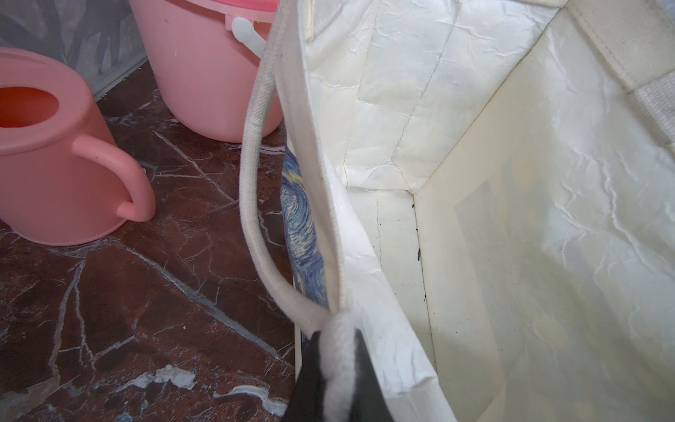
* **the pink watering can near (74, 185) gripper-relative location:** 0.202 m left, then 0.022 m up, then 0.107 m forward
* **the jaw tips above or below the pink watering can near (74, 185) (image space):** below
